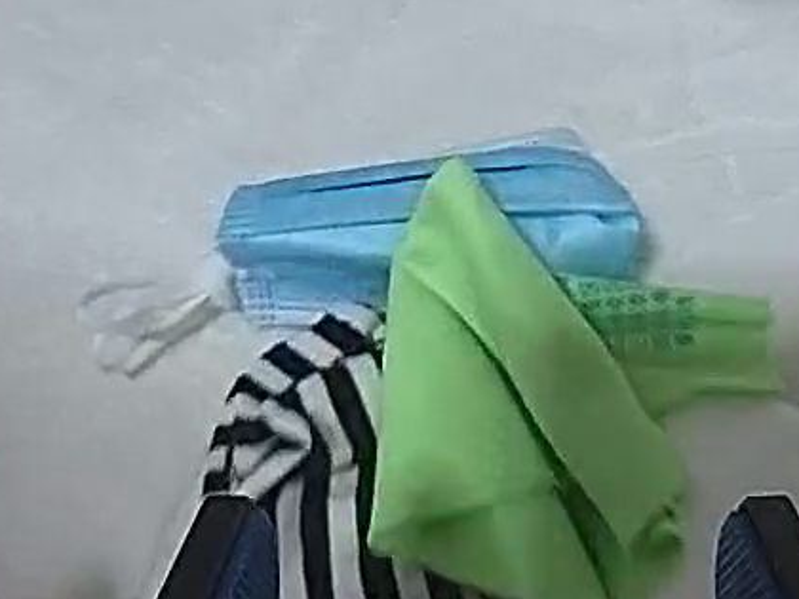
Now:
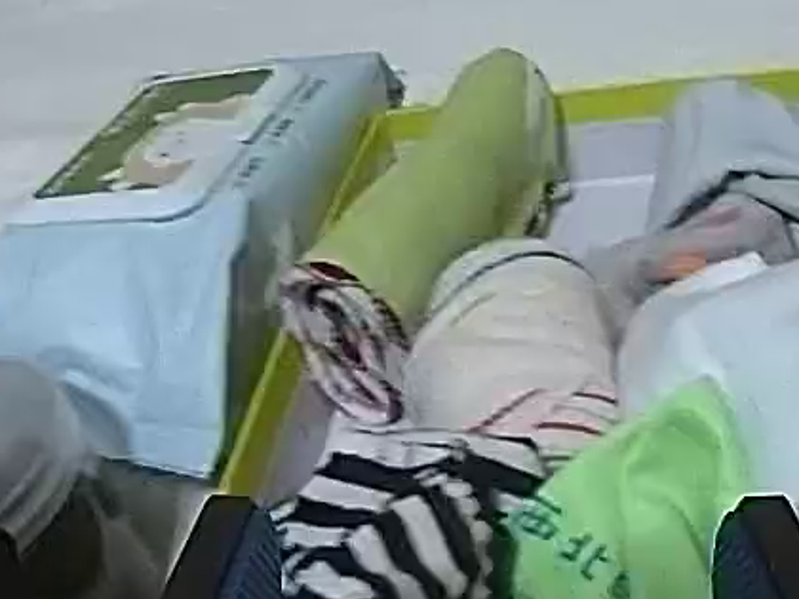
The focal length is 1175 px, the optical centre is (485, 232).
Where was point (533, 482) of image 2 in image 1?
out of view
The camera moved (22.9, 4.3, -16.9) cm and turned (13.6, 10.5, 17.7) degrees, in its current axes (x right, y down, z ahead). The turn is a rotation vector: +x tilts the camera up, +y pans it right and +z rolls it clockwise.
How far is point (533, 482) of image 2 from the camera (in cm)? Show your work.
Match in image 1: out of view, so can't triangulate
Estimated depth ≈ 21.9 cm
